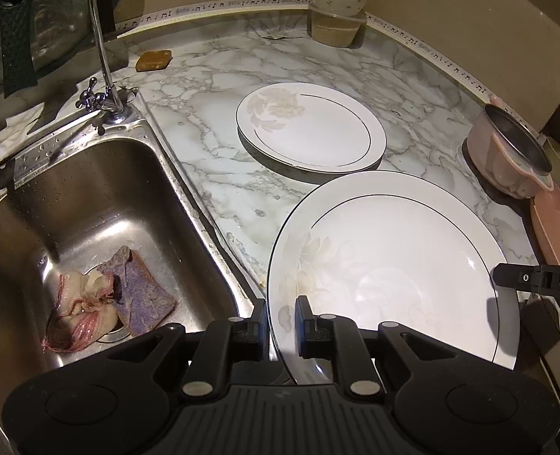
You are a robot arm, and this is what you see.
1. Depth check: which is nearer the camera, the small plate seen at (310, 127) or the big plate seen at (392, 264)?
big plate
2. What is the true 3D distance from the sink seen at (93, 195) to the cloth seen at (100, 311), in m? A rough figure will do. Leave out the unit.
0.16
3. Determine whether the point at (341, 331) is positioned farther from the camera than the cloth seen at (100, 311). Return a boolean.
false
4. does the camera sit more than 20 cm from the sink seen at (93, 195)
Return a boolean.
true
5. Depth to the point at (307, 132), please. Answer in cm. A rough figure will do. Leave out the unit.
29
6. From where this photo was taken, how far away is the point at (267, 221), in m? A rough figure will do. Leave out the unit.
0.23
